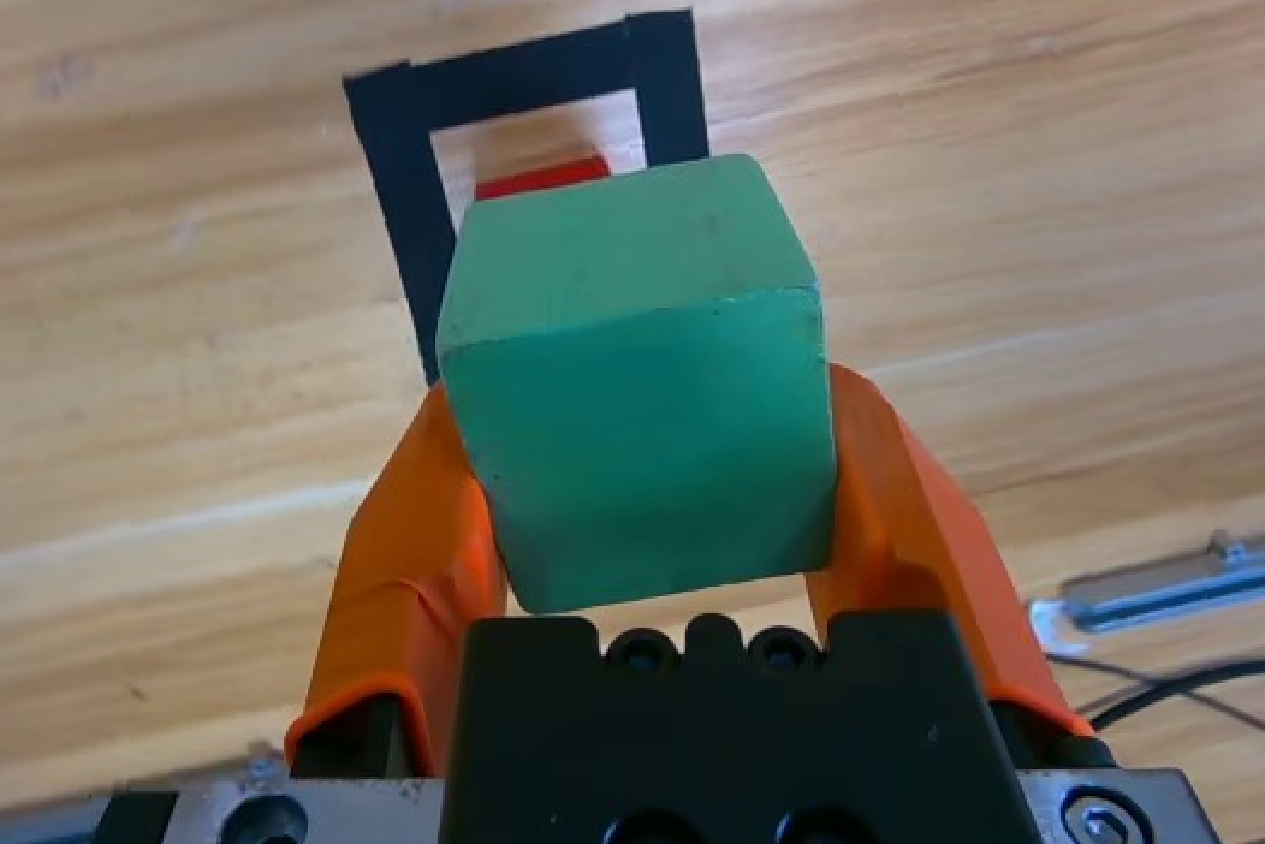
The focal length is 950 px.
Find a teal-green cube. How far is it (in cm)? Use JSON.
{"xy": [631, 342], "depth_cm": 10.5}
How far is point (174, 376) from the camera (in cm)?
30.2
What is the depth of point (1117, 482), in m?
0.360
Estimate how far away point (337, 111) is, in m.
0.274
